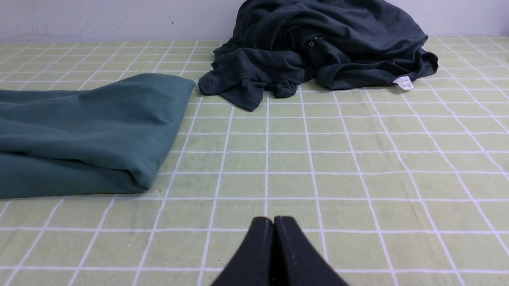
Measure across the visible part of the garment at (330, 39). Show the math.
Actual size ≈ 32.0 cm
Edge pixels: (211, 62), (416, 24)
Size in pixels = sqrt((416 - 211)^2 + (62 - 24)^2) = 208 px
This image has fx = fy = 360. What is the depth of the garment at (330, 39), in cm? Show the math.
Distance = focal length * actual size / size in pixels = 360 * 32.0 / 208 = 55.4 cm
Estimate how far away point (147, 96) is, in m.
0.433
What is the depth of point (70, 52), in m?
0.677
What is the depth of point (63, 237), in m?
0.310
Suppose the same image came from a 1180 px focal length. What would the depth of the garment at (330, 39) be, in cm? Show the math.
Distance = focal length * actual size / size in pixels = 1180 * 32.0 / 208 = 181.5 cm
